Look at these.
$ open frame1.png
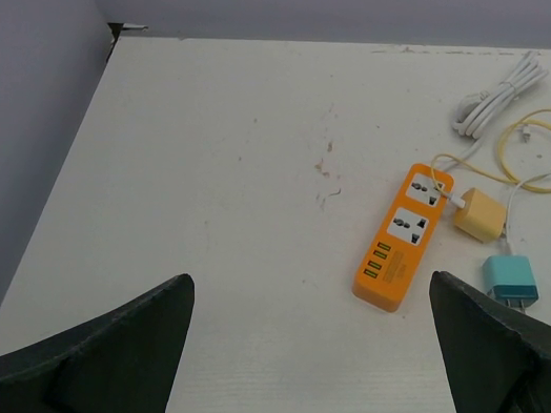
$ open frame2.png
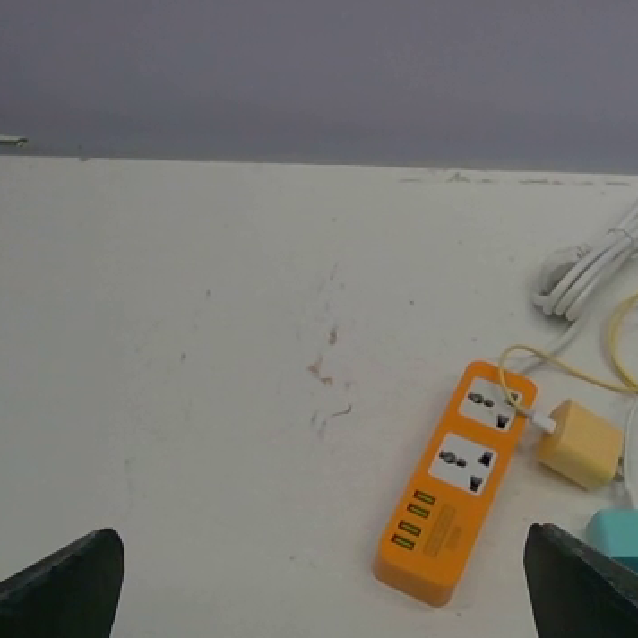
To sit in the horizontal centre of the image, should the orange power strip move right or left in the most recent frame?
Left.
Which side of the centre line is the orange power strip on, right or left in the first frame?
Right.
